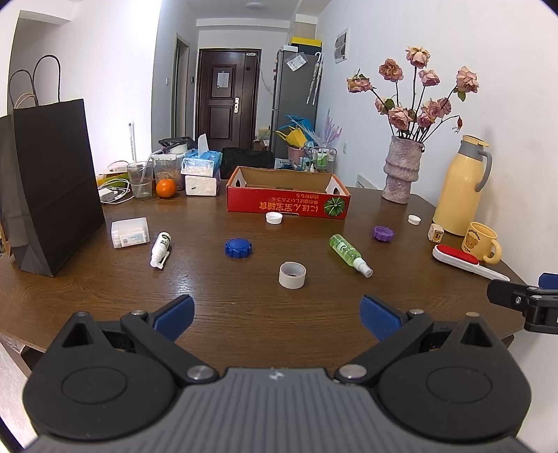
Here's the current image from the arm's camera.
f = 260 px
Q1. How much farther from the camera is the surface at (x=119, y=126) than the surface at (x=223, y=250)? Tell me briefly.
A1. About 1.94 meters further away.

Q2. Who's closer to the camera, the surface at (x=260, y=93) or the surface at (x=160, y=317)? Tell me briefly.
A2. The surface at (x=160, y=317) is nearer the lens.

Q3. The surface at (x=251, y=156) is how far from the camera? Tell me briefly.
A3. Roughly 2.03 meters.

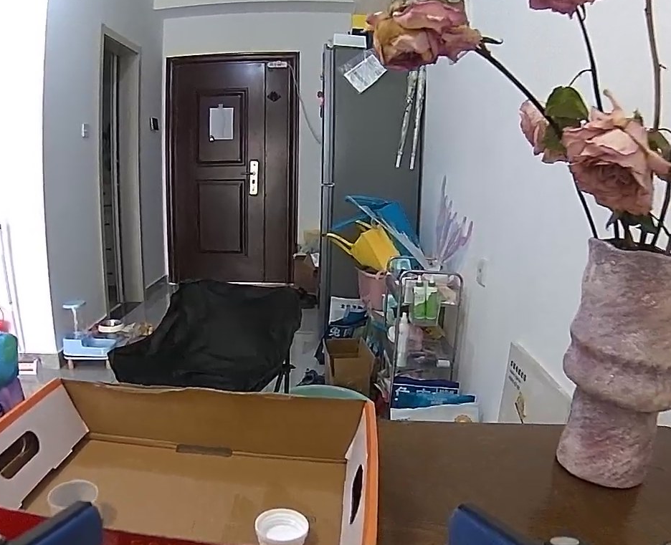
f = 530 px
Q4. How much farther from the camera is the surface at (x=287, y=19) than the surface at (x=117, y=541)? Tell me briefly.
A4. About 4.07 meters further away.

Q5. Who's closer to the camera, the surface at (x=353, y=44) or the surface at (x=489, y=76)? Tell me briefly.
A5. The surface at (x=489, y=76) is nearer the lens.

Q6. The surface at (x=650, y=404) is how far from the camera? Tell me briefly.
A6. Roughly 0.43 meters.

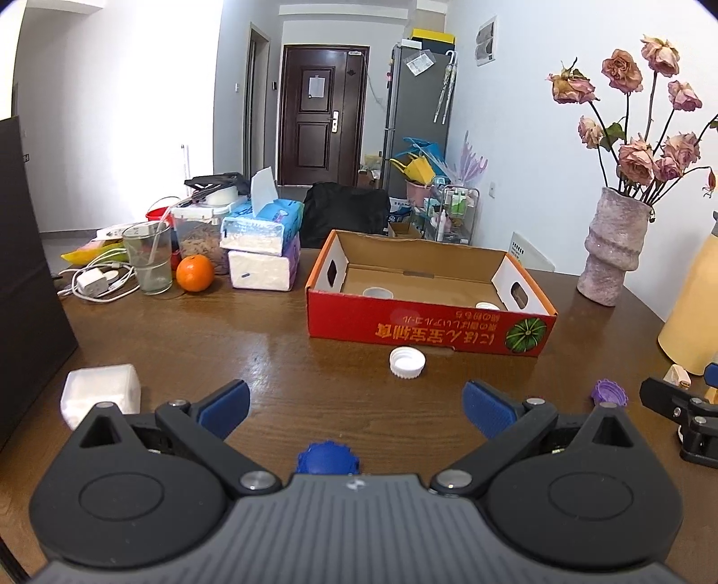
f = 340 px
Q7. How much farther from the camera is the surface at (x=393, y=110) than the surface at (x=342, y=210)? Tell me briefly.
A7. About 0.87 meters further away.

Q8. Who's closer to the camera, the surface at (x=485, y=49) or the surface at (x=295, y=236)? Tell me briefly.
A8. The surface at (x=295, y=236) is nearer the lens.

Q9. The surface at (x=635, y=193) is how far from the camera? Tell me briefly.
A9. Roughly 0.46 meters.

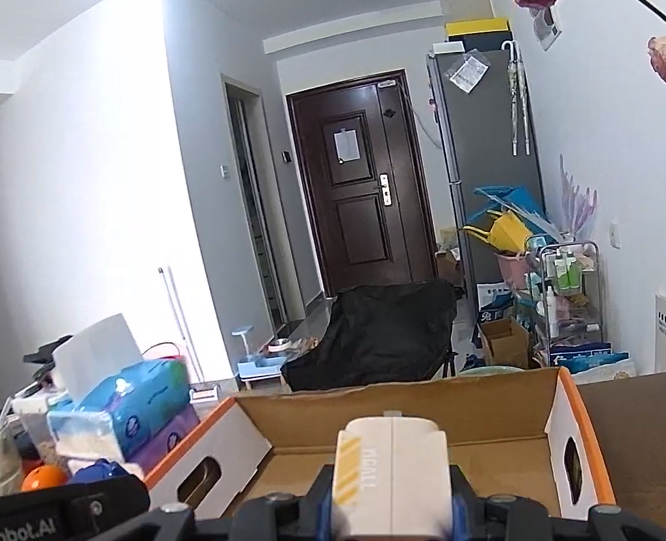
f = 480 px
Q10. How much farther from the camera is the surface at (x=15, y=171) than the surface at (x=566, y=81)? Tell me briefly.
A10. About 1.11 meters further away.

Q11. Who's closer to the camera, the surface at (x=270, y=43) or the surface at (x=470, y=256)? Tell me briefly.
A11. The surface at (x=470, y=256) is nearer the lens.

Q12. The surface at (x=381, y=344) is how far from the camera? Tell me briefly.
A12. Roughly 1.68 meters.

